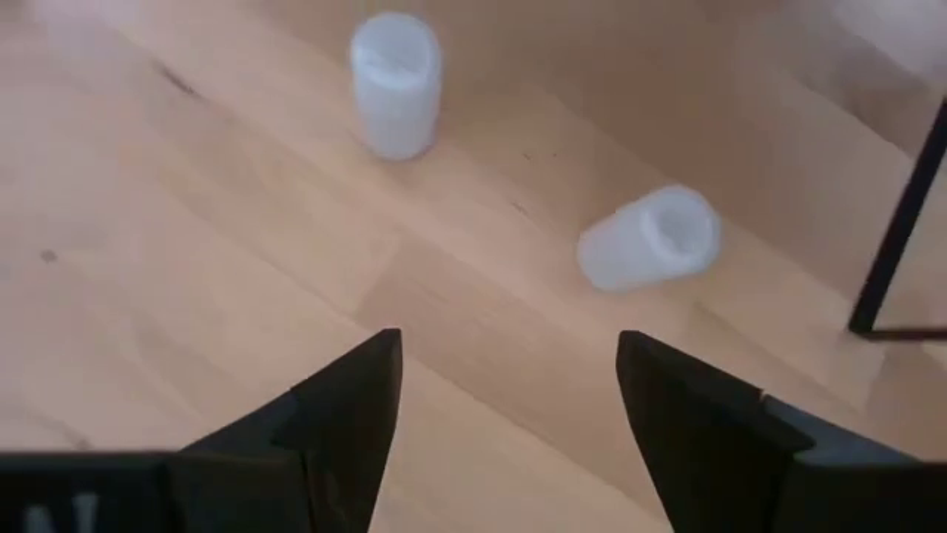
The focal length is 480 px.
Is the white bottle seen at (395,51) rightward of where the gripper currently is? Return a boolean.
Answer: false
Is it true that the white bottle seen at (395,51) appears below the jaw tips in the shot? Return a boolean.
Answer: false
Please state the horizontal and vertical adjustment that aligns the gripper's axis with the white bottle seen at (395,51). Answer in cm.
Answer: left by 3.6, then up by 6.6
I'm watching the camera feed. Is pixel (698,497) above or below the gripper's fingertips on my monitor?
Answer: below
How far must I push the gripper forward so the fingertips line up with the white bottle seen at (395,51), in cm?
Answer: 8.2
